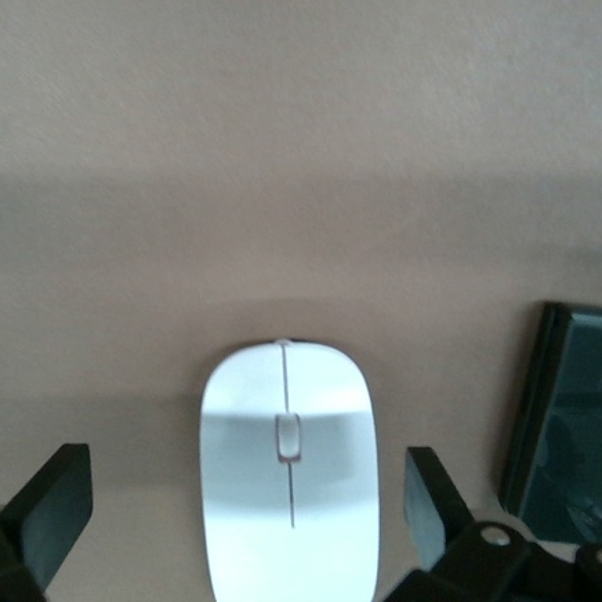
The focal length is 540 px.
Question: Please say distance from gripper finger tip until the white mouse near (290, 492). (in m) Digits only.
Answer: 0.015

